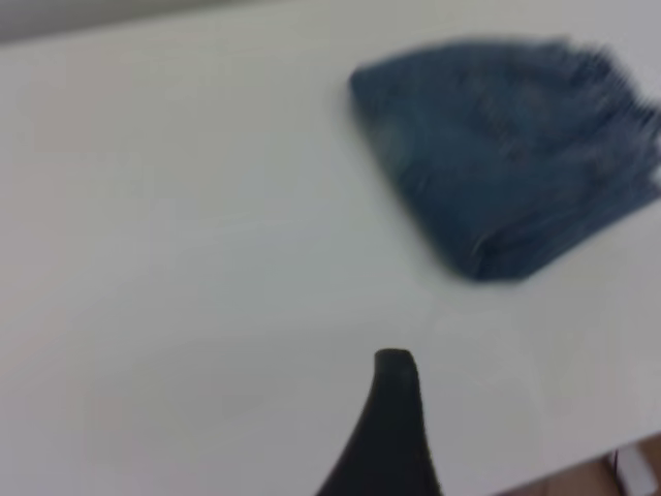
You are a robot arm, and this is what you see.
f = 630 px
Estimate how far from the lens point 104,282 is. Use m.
0.50 m
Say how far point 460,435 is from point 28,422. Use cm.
30 cm
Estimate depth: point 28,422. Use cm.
44 cm
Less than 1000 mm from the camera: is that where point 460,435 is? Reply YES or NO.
YES
